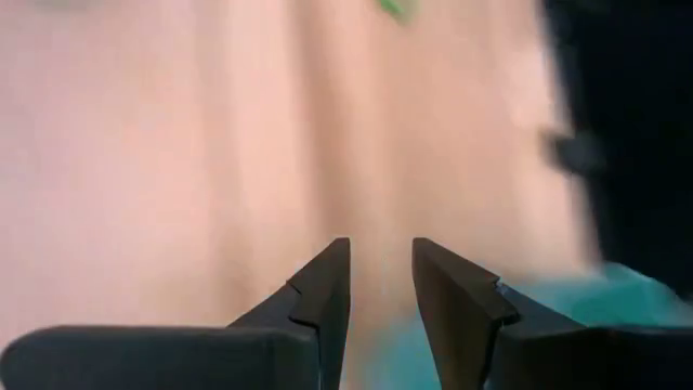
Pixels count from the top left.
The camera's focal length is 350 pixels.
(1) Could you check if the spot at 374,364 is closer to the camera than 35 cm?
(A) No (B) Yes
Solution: (B)
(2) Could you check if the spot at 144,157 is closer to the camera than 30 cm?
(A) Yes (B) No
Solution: (A)
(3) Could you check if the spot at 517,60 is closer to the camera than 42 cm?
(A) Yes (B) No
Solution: (A)
